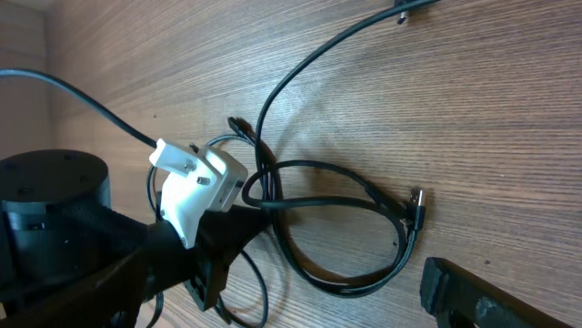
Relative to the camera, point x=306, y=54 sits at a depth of 28.4 centimeters.
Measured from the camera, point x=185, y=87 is 40.1 centimeters away.
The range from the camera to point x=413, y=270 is 23.8 centimeters.
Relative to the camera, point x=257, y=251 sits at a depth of 34.1 centimeters.
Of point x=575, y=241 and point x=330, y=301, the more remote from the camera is point x=330, y=301.
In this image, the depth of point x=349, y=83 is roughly 25.9 centimeters.
